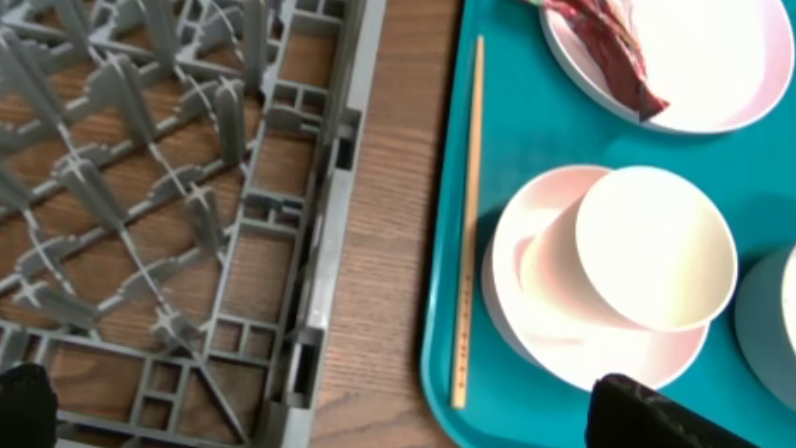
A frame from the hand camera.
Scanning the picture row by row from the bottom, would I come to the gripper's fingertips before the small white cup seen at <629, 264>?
Yep.
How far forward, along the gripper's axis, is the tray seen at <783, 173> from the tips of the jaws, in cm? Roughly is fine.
Estimated 28 centimetres.
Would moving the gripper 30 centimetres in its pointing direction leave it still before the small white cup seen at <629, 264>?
nope
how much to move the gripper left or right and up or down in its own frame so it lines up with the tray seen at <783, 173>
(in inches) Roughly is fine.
The alignment correction needed for the tray seen at <783, 173> in the gripper frame is 12 inches to the right and 3 inches down.
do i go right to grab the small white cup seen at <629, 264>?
yep
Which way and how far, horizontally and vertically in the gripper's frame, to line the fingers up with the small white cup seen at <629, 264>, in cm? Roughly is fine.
It's 14 centimetres to the right and 6 centimetres down in the gripper's frame.
